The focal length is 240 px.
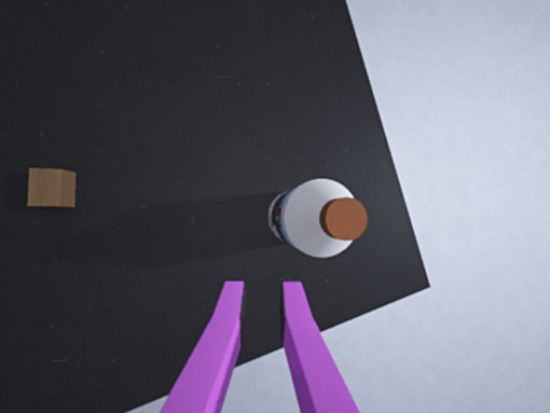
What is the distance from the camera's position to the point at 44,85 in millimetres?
270

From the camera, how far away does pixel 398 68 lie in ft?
3.773

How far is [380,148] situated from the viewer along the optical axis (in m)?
0.334

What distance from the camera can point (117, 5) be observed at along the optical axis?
0.285m

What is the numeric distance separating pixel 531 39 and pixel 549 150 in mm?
607

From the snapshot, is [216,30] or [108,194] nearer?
[108,194]

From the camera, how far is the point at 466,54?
47.82 inches

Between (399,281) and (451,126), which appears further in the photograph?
(451,126)

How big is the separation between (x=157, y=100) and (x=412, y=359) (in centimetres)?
141.8

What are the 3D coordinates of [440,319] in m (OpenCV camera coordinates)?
(0.797, 0.545, 1.142)

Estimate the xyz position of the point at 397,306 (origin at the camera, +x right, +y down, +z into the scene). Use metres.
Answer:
(0.572, 0.468, 1.109)

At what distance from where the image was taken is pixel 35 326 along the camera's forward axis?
261 millimetres

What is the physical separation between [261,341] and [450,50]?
159.4 centimetres

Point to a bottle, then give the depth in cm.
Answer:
(310, 218), 18.2 cm

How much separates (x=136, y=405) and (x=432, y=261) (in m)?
1.269

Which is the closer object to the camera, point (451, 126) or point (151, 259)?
point (151, 259)

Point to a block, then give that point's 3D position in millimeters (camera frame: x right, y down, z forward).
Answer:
(51, 188), at (-234, -19, 249)

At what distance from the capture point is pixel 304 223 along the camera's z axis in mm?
186

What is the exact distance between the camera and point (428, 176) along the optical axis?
1157 mm
